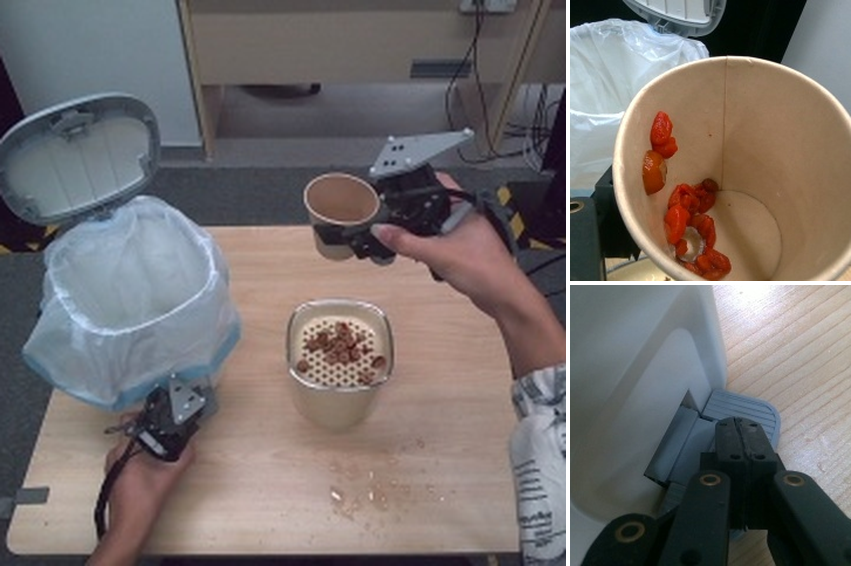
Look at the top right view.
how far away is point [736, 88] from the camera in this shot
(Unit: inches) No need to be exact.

4 in

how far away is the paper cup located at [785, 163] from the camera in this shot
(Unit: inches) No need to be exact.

5 in

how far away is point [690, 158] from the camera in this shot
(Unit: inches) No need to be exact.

5 in

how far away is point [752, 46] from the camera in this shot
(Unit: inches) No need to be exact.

62 in

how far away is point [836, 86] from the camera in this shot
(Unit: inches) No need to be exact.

60 in

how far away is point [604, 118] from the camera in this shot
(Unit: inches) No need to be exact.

9 in

